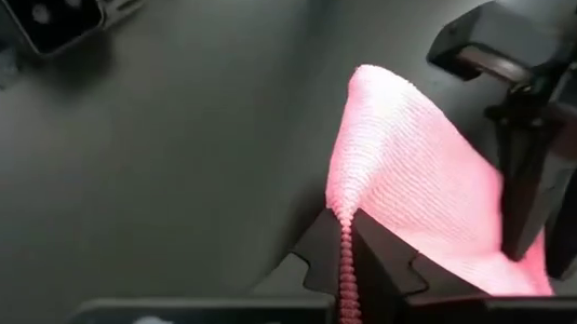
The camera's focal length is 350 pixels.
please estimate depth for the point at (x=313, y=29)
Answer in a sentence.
The point at (x=313, y=29) sits about 24.0 cm away.
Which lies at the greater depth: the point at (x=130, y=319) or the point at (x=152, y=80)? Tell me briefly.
Looks like the point at (x=152, y=80).
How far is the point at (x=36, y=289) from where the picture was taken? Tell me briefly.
Around 13.7 cm.
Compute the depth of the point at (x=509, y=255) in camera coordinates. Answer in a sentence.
That's 16.2 cm.
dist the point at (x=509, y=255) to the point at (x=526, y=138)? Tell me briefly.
~5.8 cm
